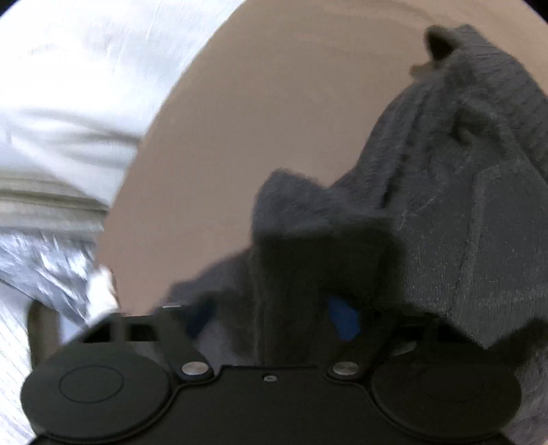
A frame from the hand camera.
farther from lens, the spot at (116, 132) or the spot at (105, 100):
spot at (116, 132)
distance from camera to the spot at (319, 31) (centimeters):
17.8
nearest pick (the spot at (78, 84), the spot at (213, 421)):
spot at (213, 421)
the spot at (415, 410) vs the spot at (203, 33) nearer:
spot at (415, 410)
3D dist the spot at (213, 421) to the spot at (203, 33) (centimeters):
76.6
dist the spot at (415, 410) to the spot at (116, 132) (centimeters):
87.4
